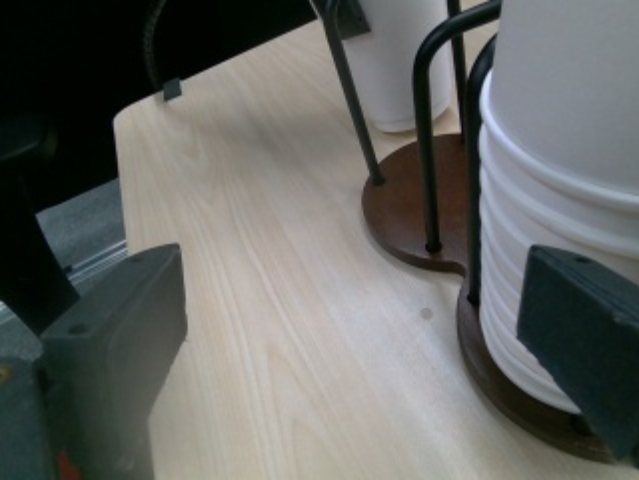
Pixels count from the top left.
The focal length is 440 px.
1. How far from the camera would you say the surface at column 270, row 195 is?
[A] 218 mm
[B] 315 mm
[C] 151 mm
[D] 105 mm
B
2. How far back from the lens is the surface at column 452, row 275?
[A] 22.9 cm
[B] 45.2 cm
A
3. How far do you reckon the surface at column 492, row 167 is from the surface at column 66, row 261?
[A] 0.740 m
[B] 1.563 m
B
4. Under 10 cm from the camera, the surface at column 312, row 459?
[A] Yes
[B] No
B
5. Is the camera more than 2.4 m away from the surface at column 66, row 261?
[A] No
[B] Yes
A
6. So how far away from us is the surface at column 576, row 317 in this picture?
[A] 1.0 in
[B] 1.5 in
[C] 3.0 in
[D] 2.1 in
C
